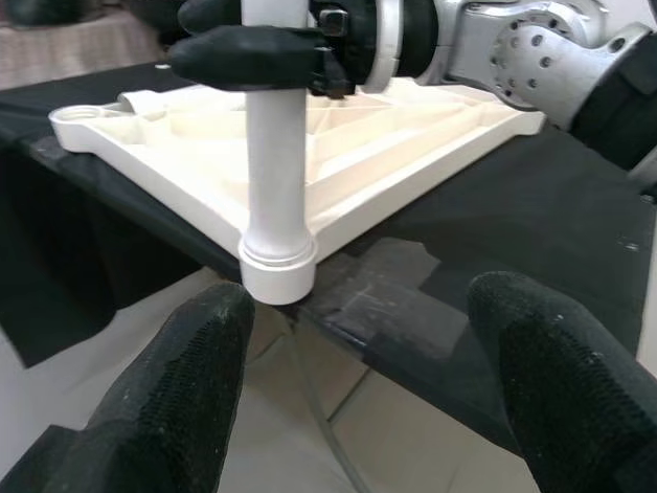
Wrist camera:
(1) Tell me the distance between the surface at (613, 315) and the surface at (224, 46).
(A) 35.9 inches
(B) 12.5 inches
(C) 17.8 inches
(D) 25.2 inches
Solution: (B)
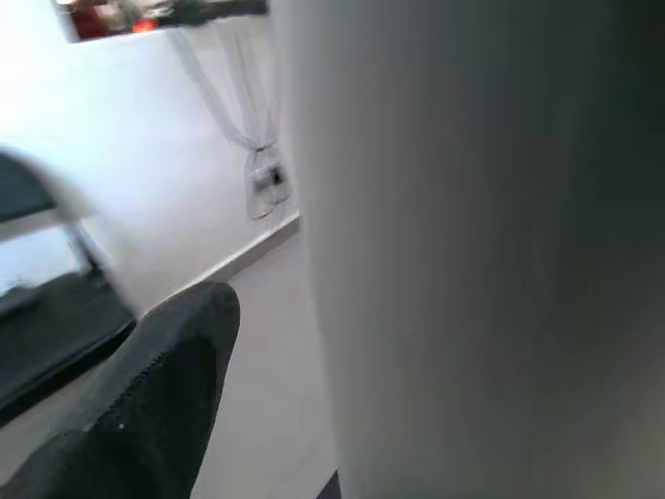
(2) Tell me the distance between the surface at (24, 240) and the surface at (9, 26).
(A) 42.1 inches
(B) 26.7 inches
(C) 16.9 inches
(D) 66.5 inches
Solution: (C)
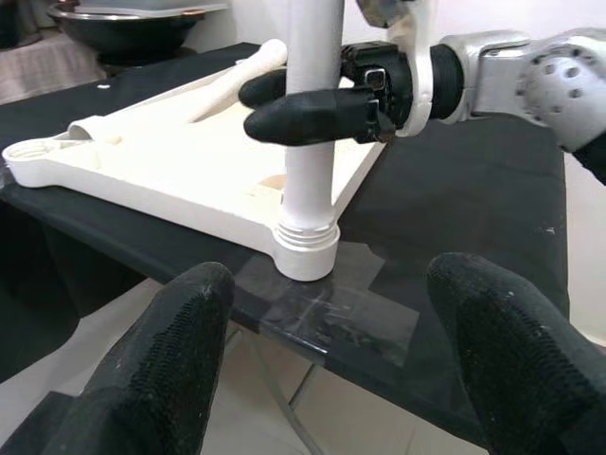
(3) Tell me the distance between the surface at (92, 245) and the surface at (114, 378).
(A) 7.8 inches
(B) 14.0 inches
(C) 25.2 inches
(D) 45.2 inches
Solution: (B)
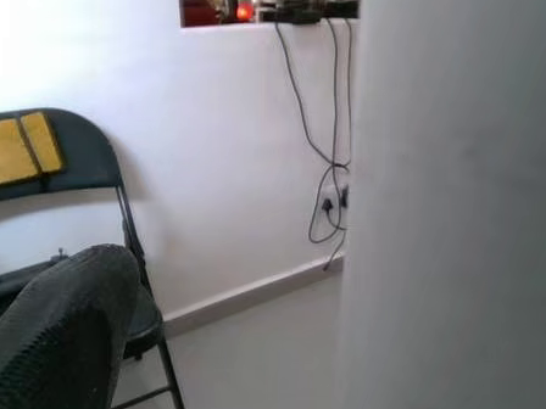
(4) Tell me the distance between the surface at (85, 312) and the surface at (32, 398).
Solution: 0.6 inches
